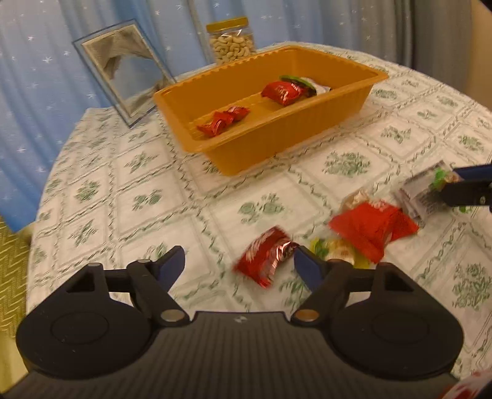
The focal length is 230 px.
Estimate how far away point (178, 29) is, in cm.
55.6
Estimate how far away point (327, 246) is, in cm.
15.4
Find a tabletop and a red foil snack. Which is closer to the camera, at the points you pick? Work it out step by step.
Tabletop: pixel (159, 196), depth ≈ 24.8 cm
Red foil snack: pixel (265, 260), depth ≈ 15.3 cm
Compare the depths: 15.3 < 24.8
Answer: red foil snack
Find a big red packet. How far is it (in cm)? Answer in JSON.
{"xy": [374, 228], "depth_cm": 13.6}
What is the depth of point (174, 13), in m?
0.514
